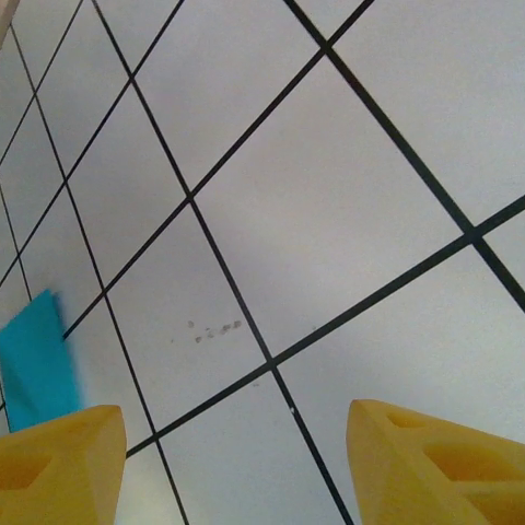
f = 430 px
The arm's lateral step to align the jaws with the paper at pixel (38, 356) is fifteen centimetres to the left.
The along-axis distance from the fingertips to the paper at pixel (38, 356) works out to twenty-one centimetres.
